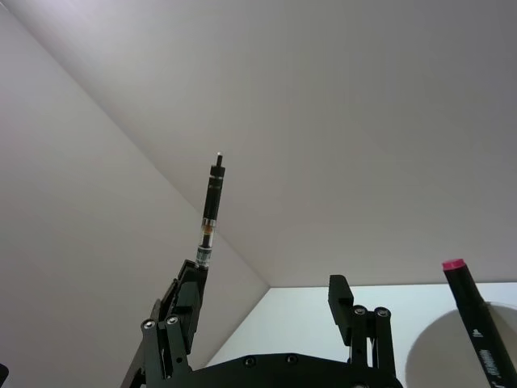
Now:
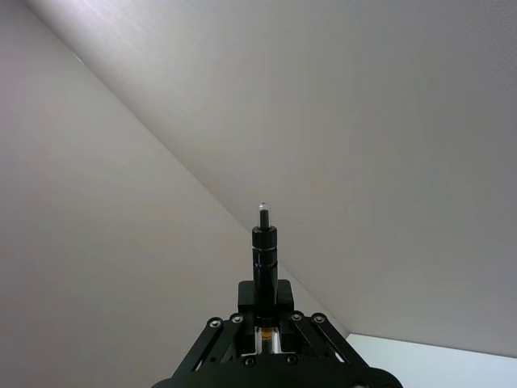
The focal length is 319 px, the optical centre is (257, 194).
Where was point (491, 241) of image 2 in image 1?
[363, 200]
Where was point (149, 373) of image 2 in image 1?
[92, 323]
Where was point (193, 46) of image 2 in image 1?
[151, 30]
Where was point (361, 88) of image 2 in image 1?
[284, 86]
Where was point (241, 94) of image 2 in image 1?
[191, 77]
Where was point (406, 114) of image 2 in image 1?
[312, 108]
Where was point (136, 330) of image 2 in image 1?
[78, 285]
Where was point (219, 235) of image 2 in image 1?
[160, 202]
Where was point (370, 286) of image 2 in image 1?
[288, 242]
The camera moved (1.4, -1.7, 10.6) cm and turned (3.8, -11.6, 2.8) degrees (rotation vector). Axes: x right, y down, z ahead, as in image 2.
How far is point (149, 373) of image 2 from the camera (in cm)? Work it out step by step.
In image 1: (92, 323)
Lens distortion: small
With the camera's turn undone = (92, 323) rotated by (-3.8, 11.6, -2.8) degrees = (170, 343)
Disparity in y = 343 - 373 = -30 px
Pixels from centre = 343 - 194 = 149 px
Depth = (focal length × move down - pixels from centre × move ahead) / disparity = (319 × (-1.7) - 149 × 10.6) / (-30) = (-542.3 - 1579.4) / (-30) = -2121.7 / (-30) = 70.7 cm
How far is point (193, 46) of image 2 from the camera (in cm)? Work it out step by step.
In image 1: (151, 30)
Lens distortion: small
With the camera's turn undone = (151, 30) rotated by (-3.8, 11.6, -2.8) degrees = (214, 66)
Disparity in x = 214 - 193 = 21 px
Pixels from centre = 214 - 257 = -43 px
Depth = (focal length × move right - pixels from centre × move ahead) / disparity = (319 × 1.4 - (-43) × 10.6) / 21 = (446.6 - (-455.8)) / 21 = 902.4 / 21 = 43.0 cm
